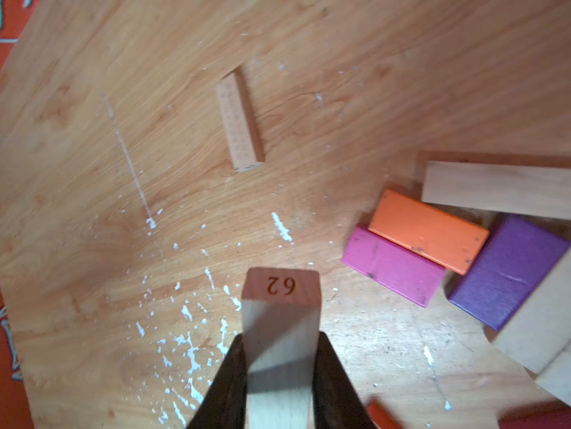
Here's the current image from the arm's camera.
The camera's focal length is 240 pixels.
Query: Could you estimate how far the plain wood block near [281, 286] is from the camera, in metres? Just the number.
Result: 0.073
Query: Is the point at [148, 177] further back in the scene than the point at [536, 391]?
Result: Yes.
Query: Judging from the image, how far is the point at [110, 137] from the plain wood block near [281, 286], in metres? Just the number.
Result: 0.348
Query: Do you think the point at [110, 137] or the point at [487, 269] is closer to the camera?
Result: point at [487, 269]
